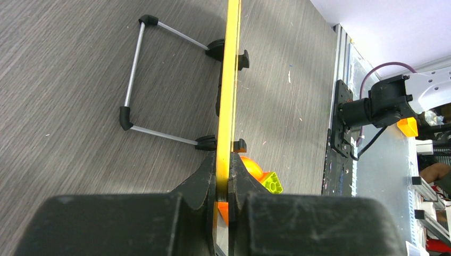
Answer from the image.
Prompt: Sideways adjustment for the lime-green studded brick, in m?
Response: right: 0.066 metres

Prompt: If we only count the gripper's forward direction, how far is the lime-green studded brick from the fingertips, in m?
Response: roughly 0.072 metres

